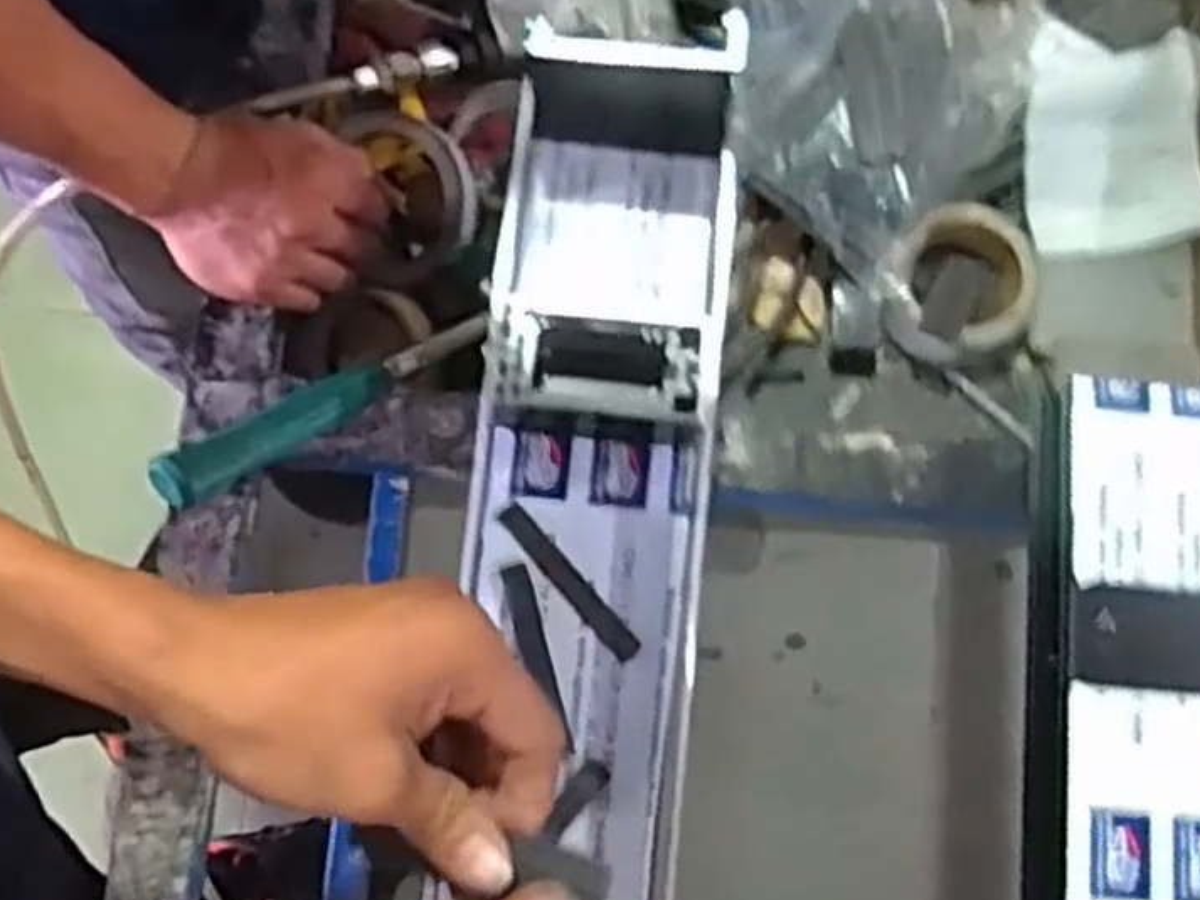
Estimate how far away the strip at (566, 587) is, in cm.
59.3
